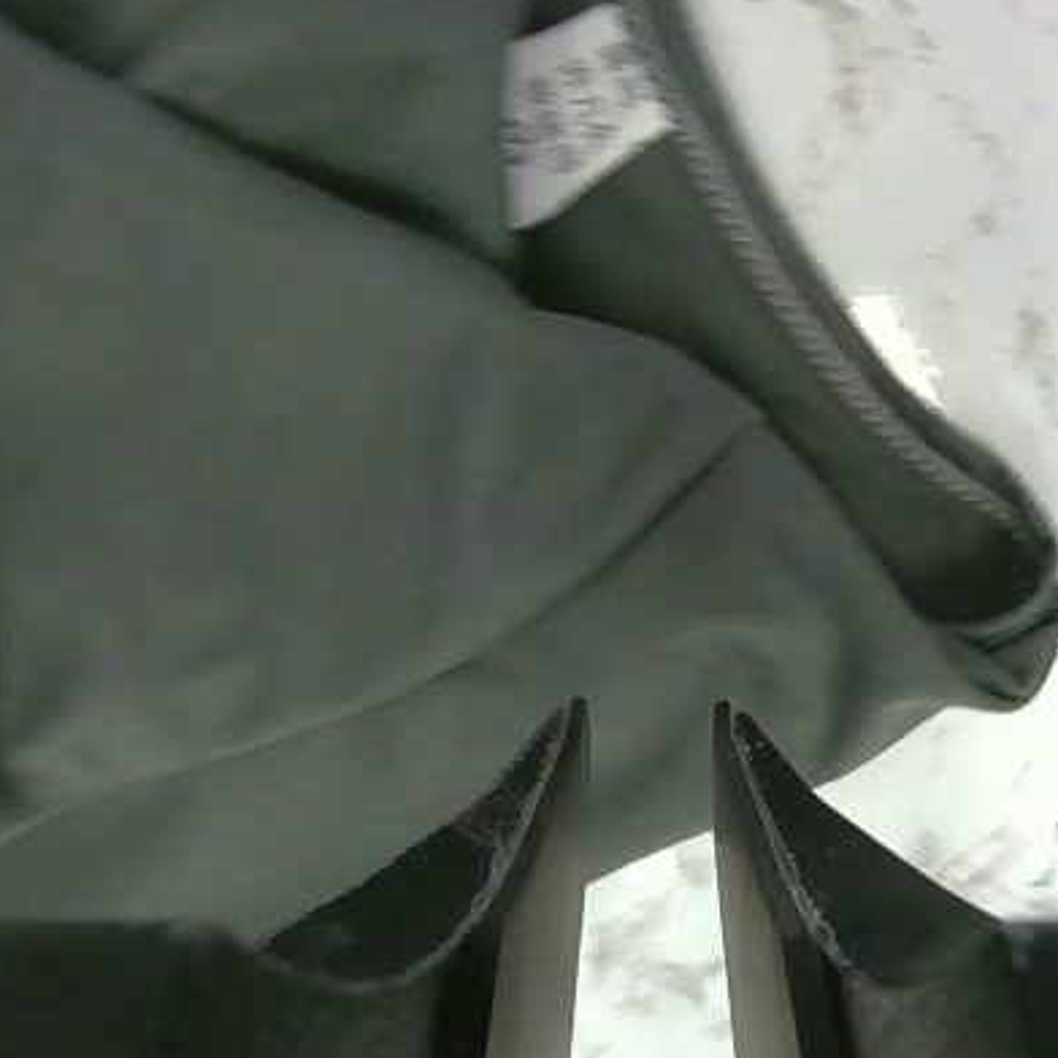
Determine the physical width of the white care label.
(a) 2.5 cm
(b) 22.5 cm
(c) 10.9 cm
(d) 5.3 cm
a
In this picture, how far from the camera is the white care label?
(a) 17.1 cm
(b) 7.9 cm
(c) 3.7 cm
a
